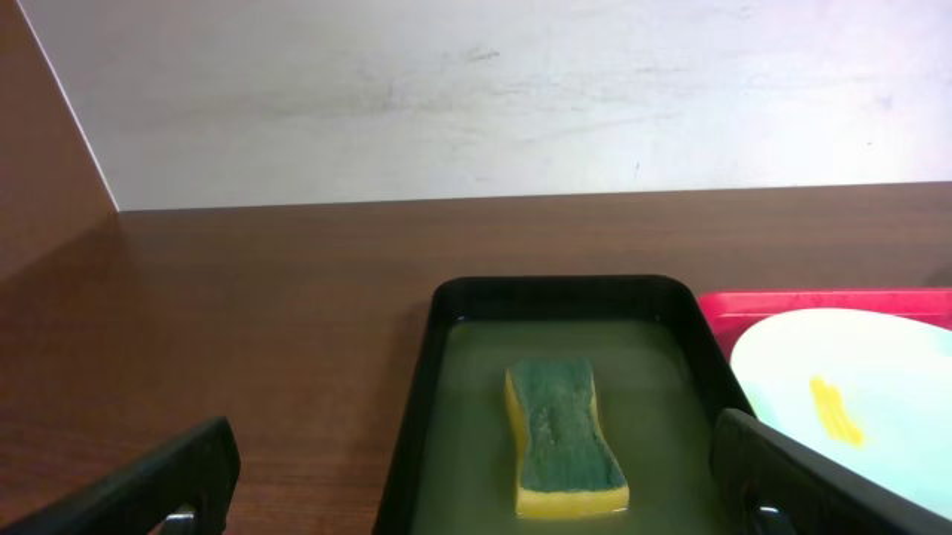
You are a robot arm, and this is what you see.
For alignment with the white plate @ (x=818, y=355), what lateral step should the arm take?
23.7 centimetres to the right

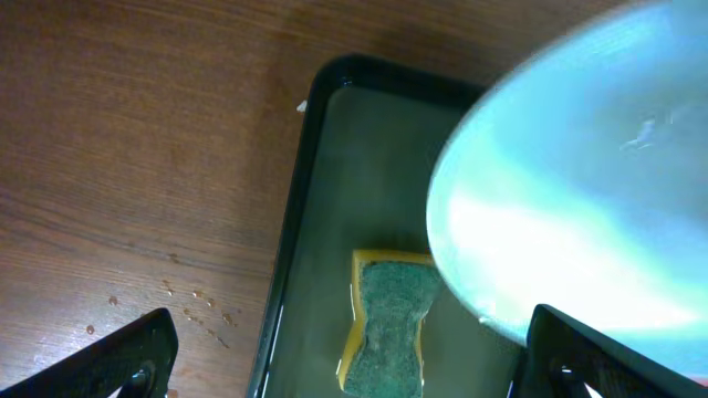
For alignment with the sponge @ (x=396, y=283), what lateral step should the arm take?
2.7 centimetres to the right

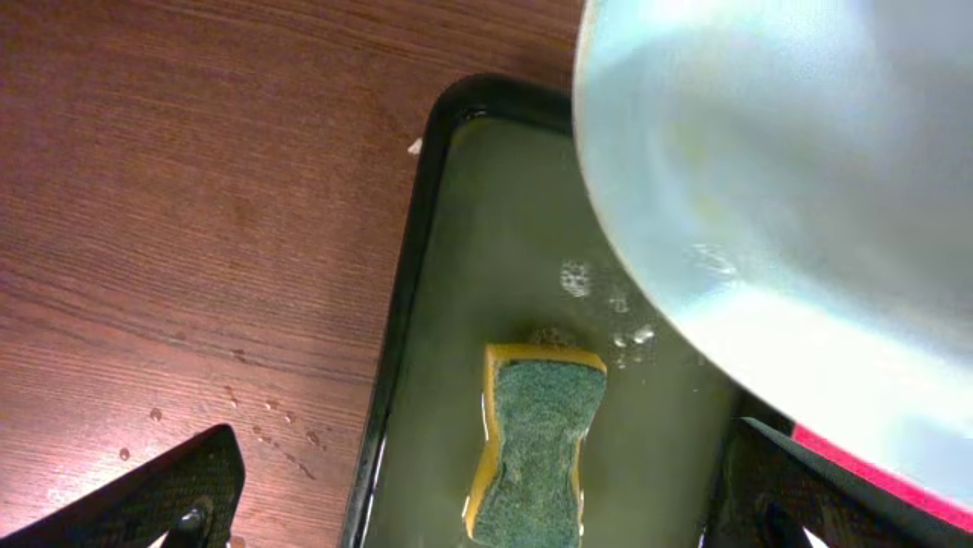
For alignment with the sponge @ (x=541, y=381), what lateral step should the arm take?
2.5 centimetres to the right

